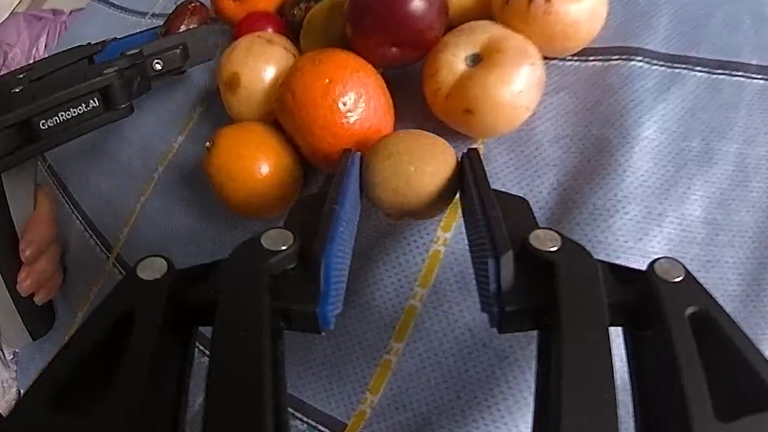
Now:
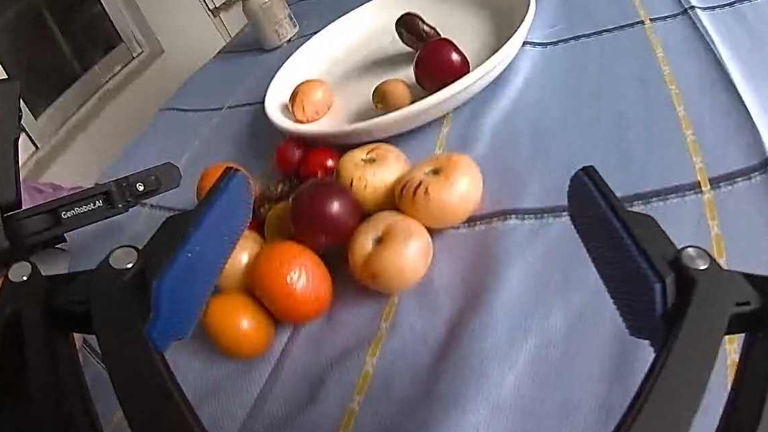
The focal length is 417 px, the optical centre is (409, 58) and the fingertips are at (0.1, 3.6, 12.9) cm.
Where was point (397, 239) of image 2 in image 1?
[505, 62]
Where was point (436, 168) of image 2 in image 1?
out of view
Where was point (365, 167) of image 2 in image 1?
out of view
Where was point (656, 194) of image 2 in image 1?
out of view
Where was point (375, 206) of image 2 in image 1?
[462, 14]
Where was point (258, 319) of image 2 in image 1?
[284, 162]
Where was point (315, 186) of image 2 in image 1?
out of view
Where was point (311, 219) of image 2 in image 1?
[379, 18]
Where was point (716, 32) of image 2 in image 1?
out of view
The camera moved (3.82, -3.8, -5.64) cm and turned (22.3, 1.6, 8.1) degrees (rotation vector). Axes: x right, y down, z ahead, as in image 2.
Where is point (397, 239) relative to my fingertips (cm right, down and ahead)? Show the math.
Same point in image 1: (505, 62)
Lens distortion: small
With the camera's turn undone = (505, 62) rotated by (-22.3, -1.6, -8.1) degrees = (511, 218)
Disparity in x = 511 - 397 = 114 px
Pixels from centre = 511 - 409 = 102 px
Depth = (focal length · move right - pixels from centre · move ahead) / disparity = (417 · 3.82 - 102 · (-5.64)) / 114 = (1592.94 - (-575.28)) / 114 = 2168.22 / 114 = 19.0 cm
Right of the camera ≈ -0.5 cm
Down from the camera ≈ 8.8 cm
Offset = (right, down, depth) - fingertips = (-0.5, 8.8, 19.0) - (0.1, 3.6, 12.9) = (-0.6, 5.2, 6.1) cm
Between the fingers? no
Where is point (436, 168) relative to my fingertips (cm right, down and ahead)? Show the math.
Same point in image 1: out of view, so can't triangulate
Estimated depth ≈ 21.7 cm
Right of the camera ≈ 1.5 cm
Down from the camera ≈ 5.9 cm
Offset = (right, down, depth) - fingertips = (1.5, 5.9, 21.7) - (0.1, 3.6, 12.9) = (1.4, 2.3, 8.8) cm
Between the fingers? no
